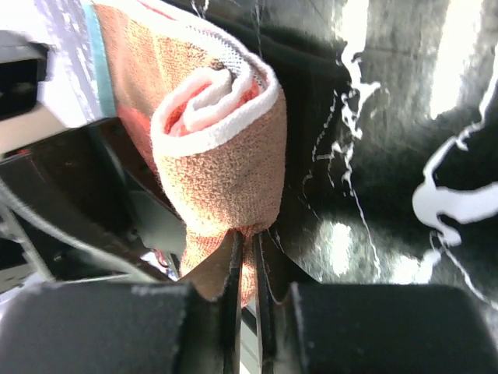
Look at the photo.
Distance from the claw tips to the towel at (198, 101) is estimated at 0.069 m.
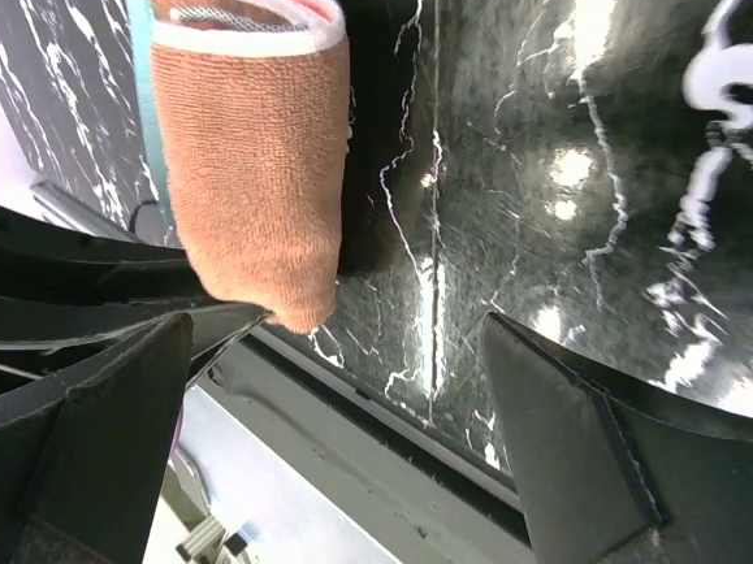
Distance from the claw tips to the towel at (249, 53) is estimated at 0.079 m.
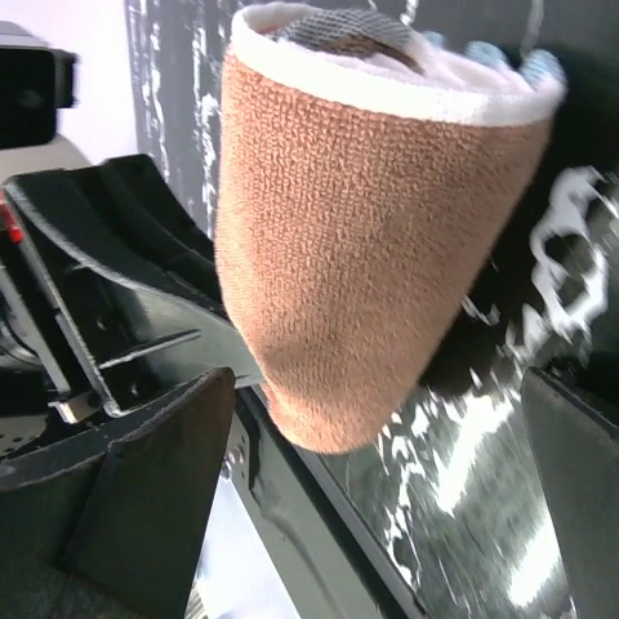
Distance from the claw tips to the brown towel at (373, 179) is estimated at 0.066 m.
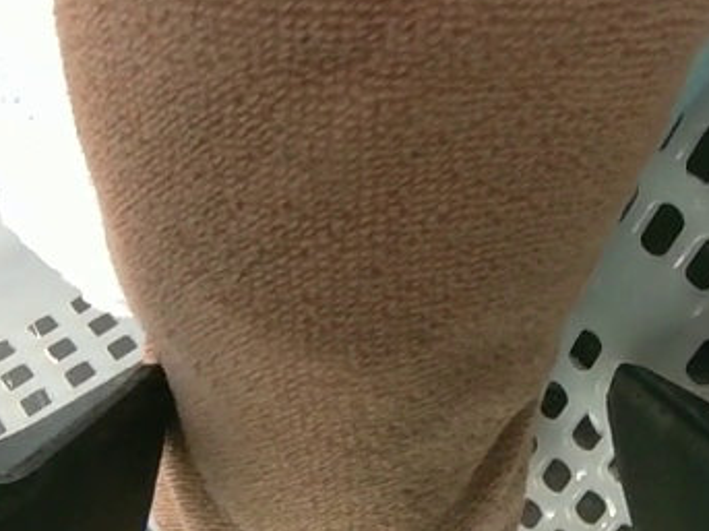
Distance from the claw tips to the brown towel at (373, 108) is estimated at 0.080 m.
